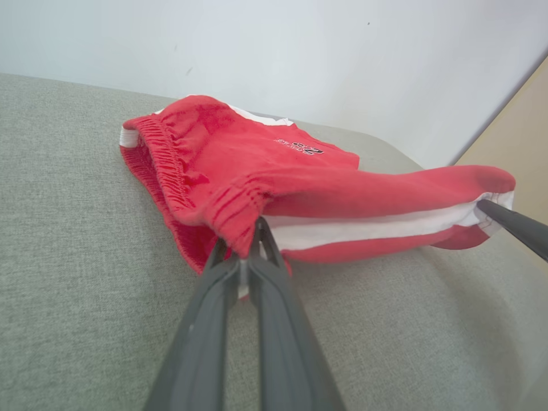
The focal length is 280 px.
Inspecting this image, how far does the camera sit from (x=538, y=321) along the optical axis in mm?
351

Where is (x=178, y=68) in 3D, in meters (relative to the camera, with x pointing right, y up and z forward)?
(-0.181, 0.263, 0.521)

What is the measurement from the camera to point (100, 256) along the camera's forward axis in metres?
0.149

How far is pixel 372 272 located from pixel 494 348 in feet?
0.462

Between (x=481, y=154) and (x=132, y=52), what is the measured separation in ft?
4.149

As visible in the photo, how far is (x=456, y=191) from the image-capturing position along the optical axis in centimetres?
26.5

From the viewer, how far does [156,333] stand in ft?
0.444

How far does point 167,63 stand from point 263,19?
0.205 m

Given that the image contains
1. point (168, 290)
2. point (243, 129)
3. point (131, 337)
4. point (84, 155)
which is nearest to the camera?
point (131, 337)

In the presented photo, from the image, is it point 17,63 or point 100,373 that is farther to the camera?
point 17,63

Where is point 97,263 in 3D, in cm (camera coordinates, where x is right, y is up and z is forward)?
(-10.0, -3.3, 14.5)

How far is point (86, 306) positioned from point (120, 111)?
23.0cm

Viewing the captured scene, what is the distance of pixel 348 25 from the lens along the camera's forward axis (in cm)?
64.8

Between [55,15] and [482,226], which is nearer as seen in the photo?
[482,226]

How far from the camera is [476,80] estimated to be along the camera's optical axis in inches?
39.67

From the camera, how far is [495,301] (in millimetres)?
329

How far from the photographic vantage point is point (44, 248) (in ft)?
0.448
